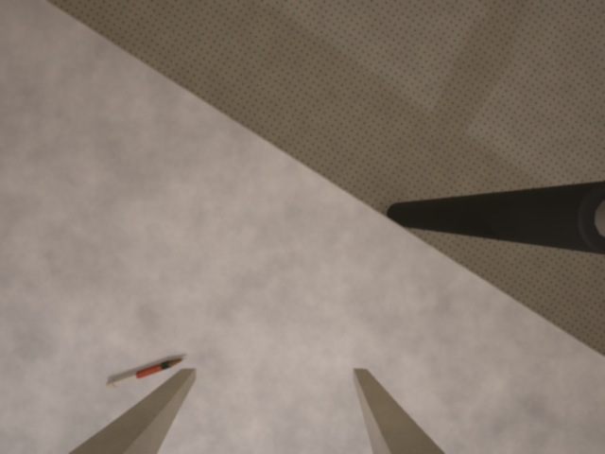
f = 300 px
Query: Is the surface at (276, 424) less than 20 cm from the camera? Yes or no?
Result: No
